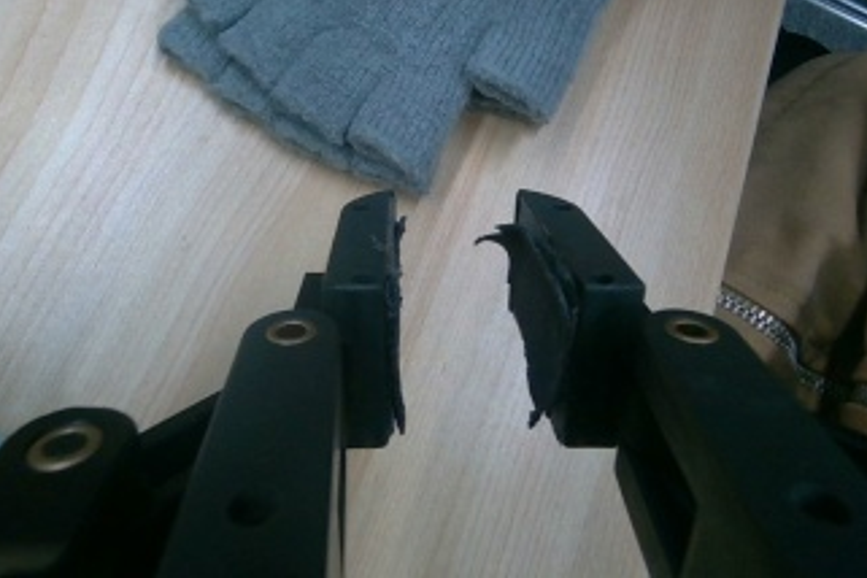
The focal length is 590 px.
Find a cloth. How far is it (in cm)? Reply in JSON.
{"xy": [347, 31], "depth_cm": 17.9}
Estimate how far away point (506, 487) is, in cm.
15.9
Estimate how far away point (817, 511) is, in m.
0.052
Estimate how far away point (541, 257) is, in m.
0.095
